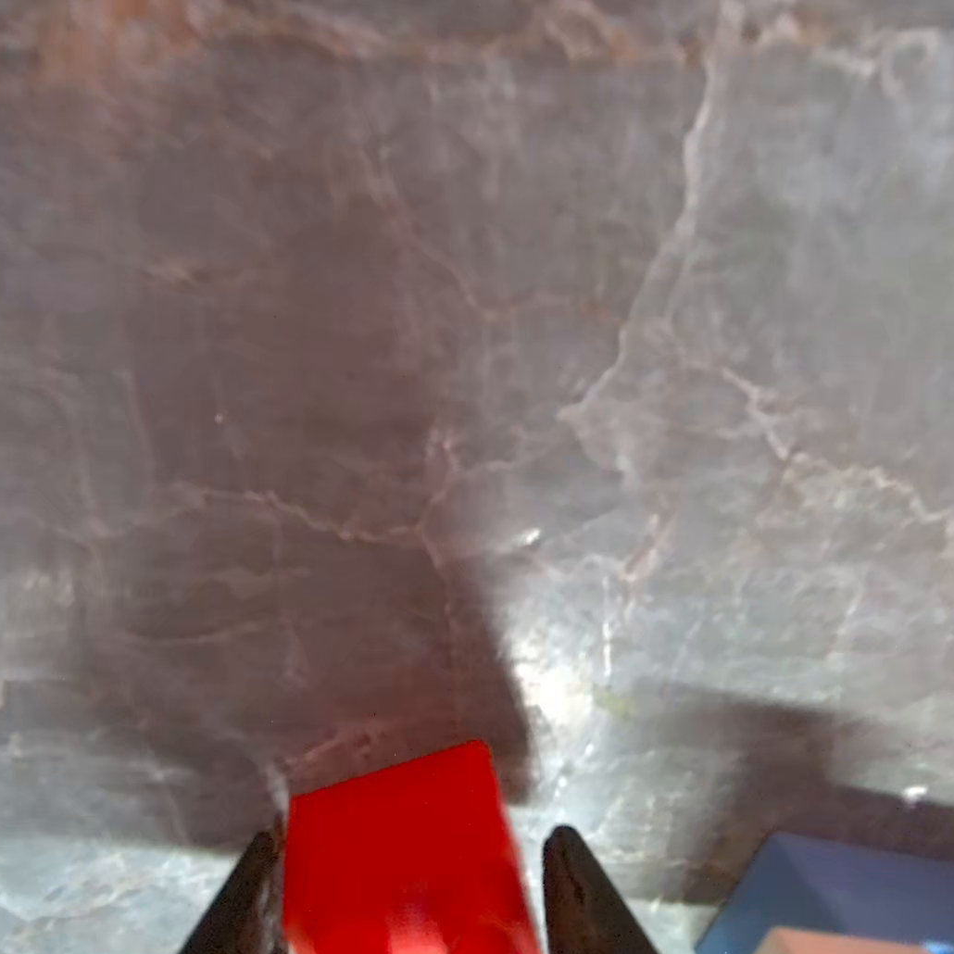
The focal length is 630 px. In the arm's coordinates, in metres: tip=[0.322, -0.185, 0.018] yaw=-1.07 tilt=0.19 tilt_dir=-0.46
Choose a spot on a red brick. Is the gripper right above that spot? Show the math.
Red brick: at (407, 880)
Going straight down, the gripper lands at: (416, 863)
Gap right in the image ~ -0.003 m
Gap up in the image ~ 0.007 m (measured parallel to the ground, though from here the point appears below the landing spot)
Image right, in the arm's axes = (cos(yaw), sin(yaw)) = (cos(-1.07), sin(-1.07)) = (0.480, -0.877)
Image up, in the arm's axes = (-sin(yaw), cos(yaw)) = (0.877, 0.480)
Move = gap right * image right + gap up * image up = -0.003 * (0.480, -0.877) + 0.007 * (0.877, 0.480) = (0.005, 0.006) m
Goal = tip + move = (0.322, -0.185) + (0.005, 0.006) = (0.327, -0.179) m
Length of the move = sqrt(0.005**2 + 0.006**2) = 0.008 m
Lined up (within 0.02 m)? 0.008 < 0.02, so yes
